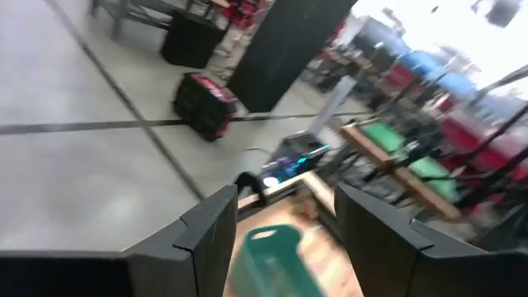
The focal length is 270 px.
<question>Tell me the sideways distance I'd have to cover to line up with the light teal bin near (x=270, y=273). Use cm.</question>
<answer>left 0.3</answer>
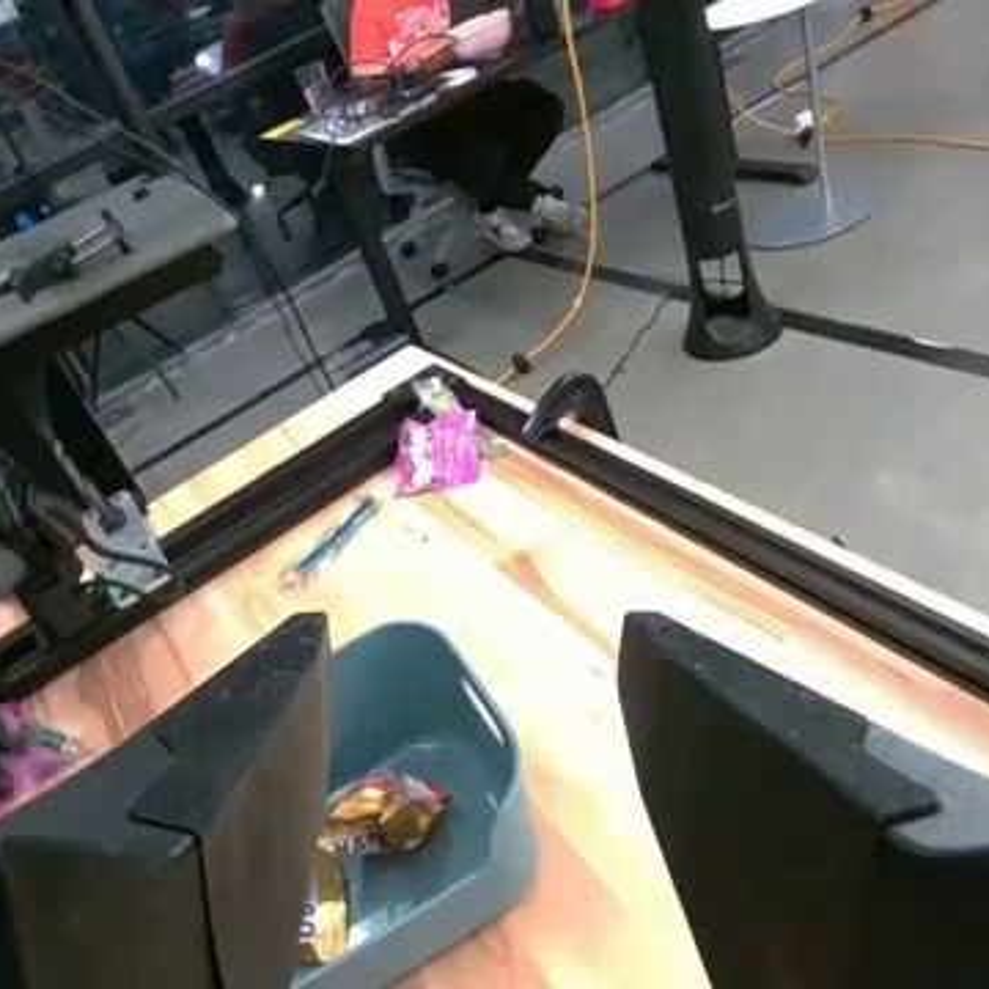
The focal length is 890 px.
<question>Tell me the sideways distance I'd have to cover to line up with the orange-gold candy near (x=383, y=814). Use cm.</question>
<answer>left 2.2</answer>
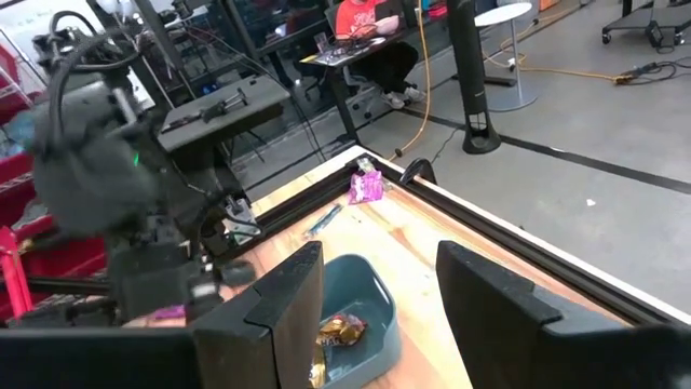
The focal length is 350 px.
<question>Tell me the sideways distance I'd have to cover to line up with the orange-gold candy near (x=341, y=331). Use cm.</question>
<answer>left 2.5</answer>
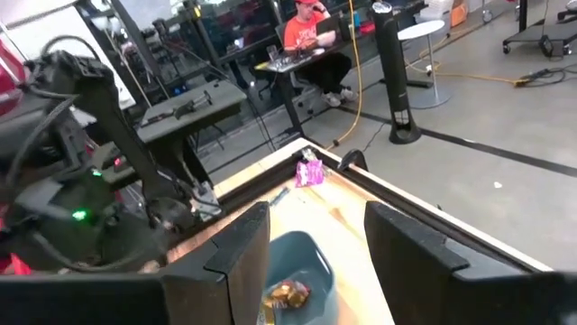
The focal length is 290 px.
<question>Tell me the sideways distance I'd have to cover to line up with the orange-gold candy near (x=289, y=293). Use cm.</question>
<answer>left 1.8</answer>
